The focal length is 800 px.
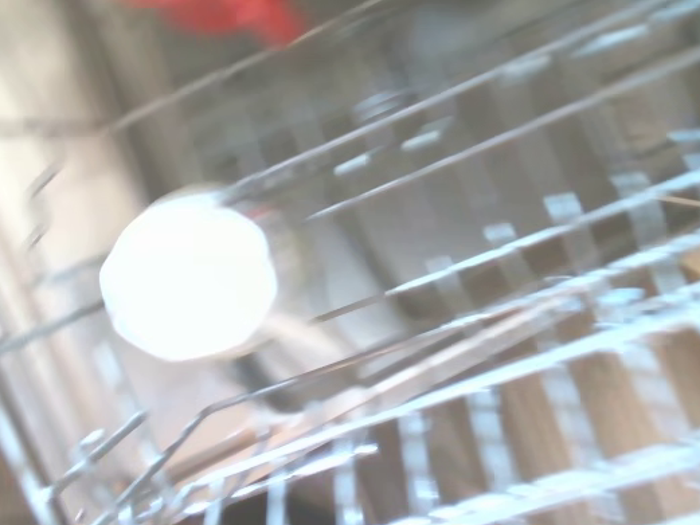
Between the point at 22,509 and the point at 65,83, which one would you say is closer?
the point at 65,83

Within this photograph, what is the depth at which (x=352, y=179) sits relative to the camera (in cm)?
46.7

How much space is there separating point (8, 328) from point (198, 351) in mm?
216

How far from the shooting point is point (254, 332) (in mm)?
324

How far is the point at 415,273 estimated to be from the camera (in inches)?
18.55

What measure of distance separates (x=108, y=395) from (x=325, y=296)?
0.148 metres

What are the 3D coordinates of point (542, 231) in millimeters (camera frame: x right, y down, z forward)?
(110, -18, 464)

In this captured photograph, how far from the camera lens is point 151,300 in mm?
319

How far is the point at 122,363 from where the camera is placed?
19.31 inches

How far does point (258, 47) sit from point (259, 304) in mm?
200

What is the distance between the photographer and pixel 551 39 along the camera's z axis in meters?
0.441

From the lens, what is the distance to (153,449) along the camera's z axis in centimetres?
49.4

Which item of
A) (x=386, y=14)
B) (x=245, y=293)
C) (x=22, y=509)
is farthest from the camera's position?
(x=22, y=509)

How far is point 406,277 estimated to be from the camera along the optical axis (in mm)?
471

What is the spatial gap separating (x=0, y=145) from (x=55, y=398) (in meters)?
0.154

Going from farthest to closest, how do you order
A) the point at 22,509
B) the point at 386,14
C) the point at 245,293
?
the point at 22,509
the point at 386,14
the point at 245,293

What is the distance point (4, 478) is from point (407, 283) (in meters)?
0.737

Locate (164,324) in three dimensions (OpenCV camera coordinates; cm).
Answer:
(-7.4, 2.5, 31.9)

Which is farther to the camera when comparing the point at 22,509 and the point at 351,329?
the point at 22,509

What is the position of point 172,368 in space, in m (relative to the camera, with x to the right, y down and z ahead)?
(-0.108, 0.065, 0.492)

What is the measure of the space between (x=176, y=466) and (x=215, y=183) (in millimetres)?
176

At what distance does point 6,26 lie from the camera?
1.518 ft
